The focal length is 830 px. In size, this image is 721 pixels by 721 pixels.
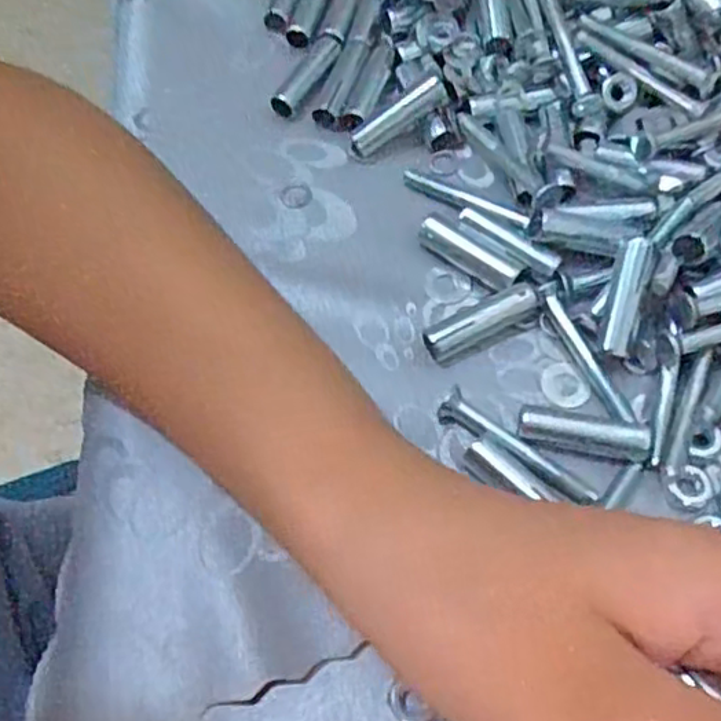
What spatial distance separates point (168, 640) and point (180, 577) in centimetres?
1.9

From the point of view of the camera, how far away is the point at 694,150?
313mm

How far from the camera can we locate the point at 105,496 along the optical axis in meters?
0.26

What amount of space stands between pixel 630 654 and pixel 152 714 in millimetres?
141

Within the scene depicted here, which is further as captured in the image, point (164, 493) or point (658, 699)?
point (164, 493)

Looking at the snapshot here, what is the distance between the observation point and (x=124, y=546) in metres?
0.26

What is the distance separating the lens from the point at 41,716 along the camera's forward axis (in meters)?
0.25

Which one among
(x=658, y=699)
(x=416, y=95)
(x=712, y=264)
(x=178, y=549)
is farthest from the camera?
(x=416, y=95)

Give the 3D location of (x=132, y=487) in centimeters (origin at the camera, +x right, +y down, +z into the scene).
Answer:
(-7.3, 4.1, 26.3)

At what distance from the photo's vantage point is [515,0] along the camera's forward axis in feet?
1.09

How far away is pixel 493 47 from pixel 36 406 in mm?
945

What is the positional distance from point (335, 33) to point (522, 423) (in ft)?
0.59

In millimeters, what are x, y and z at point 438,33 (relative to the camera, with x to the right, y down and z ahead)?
(31, -130, 332)

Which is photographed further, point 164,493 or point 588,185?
point 588,185

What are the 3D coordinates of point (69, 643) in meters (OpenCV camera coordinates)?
(-0.091, 0.088, 0.254)

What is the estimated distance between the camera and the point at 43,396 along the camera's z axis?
1.10m

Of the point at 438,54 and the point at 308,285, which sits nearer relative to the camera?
the point at 308,285

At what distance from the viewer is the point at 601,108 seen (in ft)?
1.04

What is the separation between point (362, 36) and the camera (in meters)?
0.34

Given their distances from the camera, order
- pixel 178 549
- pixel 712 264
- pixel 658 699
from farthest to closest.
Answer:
pixel 712 264
pixel 178 549
pixel 658 699

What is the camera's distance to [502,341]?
286mm

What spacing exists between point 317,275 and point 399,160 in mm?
61

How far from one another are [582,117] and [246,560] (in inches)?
8.00
